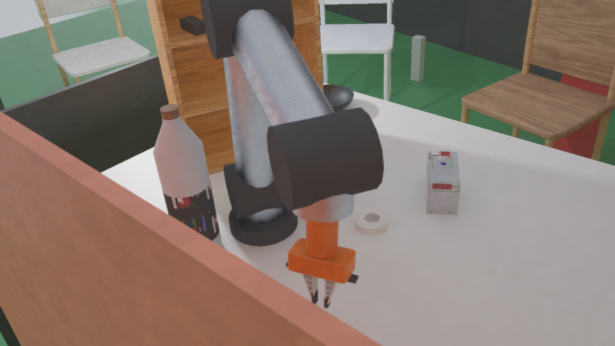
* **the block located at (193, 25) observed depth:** 1.15 m
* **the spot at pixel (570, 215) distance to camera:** 1.09 m
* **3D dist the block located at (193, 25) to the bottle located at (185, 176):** 0.38 m
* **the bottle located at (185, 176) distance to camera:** 0.94 m
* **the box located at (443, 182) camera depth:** 1.09 m
